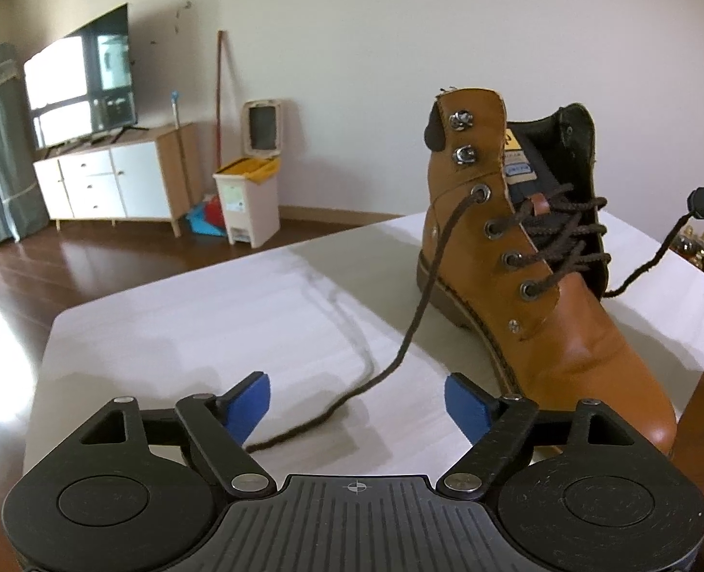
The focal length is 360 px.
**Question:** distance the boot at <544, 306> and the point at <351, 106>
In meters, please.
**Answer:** 1.63 metres

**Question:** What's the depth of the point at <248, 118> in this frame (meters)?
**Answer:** 1.66 metres

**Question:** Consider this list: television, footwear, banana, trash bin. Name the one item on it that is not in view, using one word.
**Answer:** Banana

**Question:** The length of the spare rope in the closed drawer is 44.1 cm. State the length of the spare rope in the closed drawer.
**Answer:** The spare rope is 44.1 cm long.

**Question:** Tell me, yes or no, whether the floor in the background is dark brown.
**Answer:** Yes, the floor in the background is dark brown.

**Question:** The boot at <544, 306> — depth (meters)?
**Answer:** 0.18 metres

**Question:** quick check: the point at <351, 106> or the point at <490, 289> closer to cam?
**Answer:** the point at <490, 289>

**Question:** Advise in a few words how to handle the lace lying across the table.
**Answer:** Grip it gently and pull slowly.

